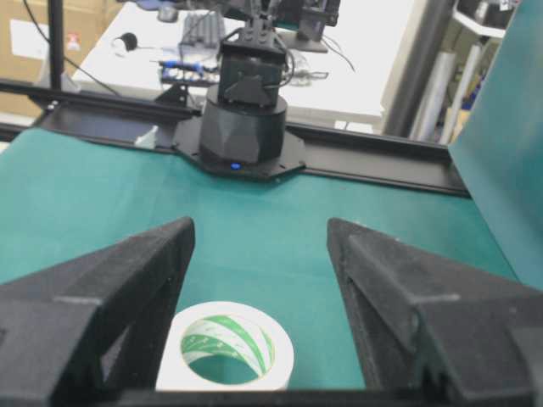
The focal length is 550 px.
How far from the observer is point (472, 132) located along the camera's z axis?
0.961 meters

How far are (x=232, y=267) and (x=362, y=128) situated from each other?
0.870 metres

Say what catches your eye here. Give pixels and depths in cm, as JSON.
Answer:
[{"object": "hanging green sheet", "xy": [501, 127], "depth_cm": 85.8}, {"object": "tape", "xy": [227, 352], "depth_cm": 50.9}]

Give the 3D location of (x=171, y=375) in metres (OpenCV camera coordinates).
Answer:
(-0.072, 0.122, 0.413)

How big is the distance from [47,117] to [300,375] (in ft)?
2.011

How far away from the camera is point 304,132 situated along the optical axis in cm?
99.5

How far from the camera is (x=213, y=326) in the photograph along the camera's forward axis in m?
0.488

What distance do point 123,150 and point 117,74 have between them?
50.2 cm

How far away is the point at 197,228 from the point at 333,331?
8.51 inches

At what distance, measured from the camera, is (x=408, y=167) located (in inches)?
37.66

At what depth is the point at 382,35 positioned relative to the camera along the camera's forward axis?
2.953 m

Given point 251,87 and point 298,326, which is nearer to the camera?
point 298,326

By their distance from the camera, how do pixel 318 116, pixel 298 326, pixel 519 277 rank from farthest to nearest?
pixel 318 116 → pixel 519 277 → pixel 298 326

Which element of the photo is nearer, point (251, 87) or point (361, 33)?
point (251, 87)

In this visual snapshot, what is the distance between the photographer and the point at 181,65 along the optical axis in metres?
1.307

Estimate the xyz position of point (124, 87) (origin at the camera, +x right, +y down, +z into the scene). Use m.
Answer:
(-0.312, -0.270, 1.198)

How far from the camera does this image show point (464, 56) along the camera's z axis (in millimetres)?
3526

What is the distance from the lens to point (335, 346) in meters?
0.549
